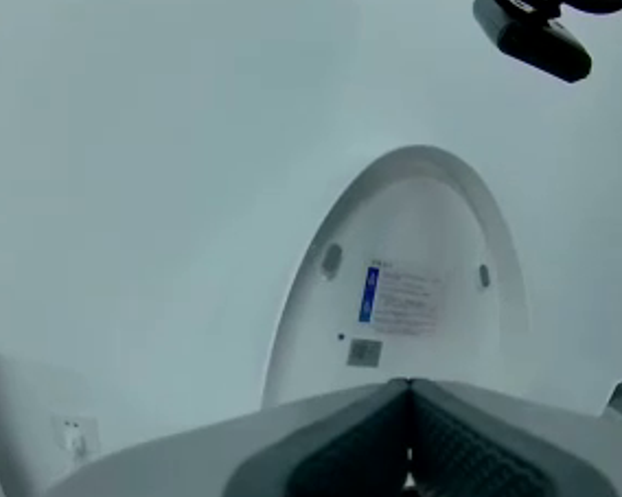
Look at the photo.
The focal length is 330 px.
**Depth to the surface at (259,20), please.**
approx. 40.7cm

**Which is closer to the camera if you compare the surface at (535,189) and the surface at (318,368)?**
the surface at (318,368)

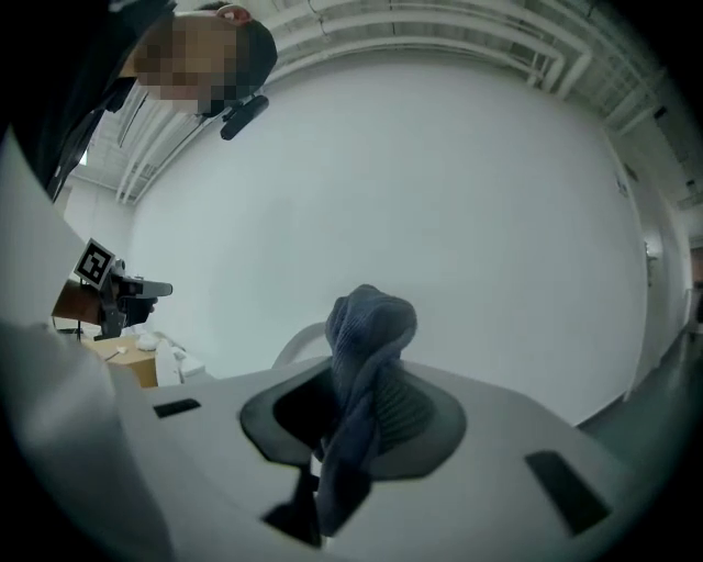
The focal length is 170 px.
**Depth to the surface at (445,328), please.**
approx. 45.3cm

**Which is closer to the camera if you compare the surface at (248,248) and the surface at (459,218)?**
the surface at (459,218)

